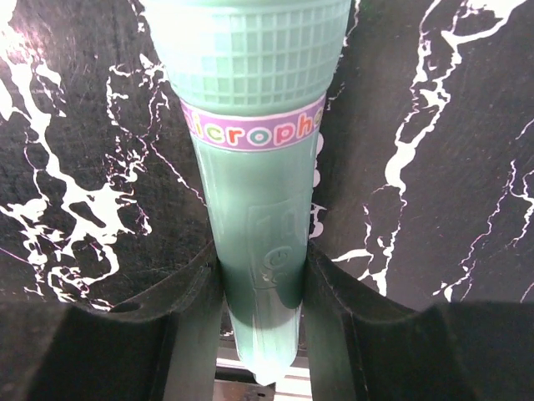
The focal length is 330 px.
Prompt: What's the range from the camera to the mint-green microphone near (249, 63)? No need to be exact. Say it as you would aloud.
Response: six centimetres

